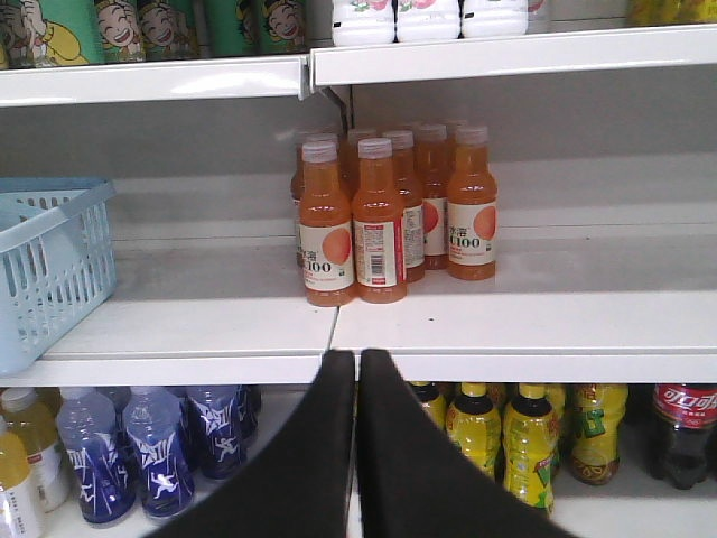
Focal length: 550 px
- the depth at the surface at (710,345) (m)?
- approx. 0.55m
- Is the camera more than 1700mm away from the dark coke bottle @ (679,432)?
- no
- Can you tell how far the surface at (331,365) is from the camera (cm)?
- approx. 11cm
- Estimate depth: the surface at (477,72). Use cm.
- approx. 46cm
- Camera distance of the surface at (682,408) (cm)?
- approx. 71cm
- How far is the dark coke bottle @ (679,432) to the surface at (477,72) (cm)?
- approx. 57cm
